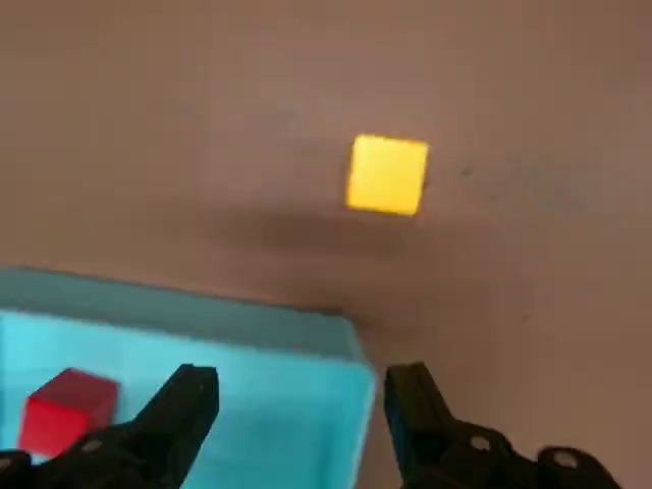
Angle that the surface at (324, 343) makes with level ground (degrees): 84
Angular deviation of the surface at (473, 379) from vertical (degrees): 90
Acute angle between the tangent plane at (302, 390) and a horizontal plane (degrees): 0
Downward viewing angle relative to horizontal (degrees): 79
